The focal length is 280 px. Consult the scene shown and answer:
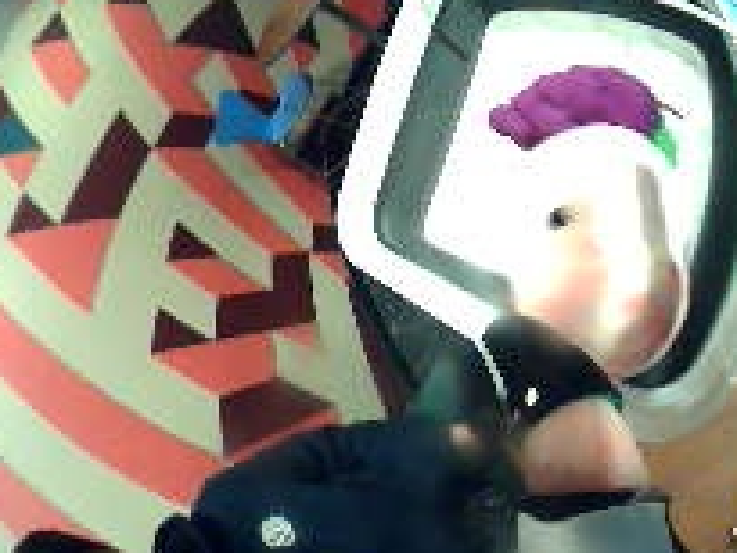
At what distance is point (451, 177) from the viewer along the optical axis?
0.304m

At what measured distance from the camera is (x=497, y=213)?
26.5cm

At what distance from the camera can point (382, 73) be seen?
0.263m

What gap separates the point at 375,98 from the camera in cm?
27.1

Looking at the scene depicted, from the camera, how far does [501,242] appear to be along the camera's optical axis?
26.1 centimetres

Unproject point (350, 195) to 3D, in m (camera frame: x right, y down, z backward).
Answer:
(-0.019, -0.087, -0.295)

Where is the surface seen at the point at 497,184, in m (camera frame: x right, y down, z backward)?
(0.131, -0.096, -0.264)

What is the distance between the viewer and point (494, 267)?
0.265m

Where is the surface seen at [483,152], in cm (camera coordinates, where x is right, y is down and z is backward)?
(12.2, -13.5, -27.4)

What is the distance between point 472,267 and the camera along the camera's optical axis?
283mm

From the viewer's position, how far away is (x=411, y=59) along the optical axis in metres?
0.251

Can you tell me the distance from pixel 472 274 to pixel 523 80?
0.217m

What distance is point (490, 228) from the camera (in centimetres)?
27.0
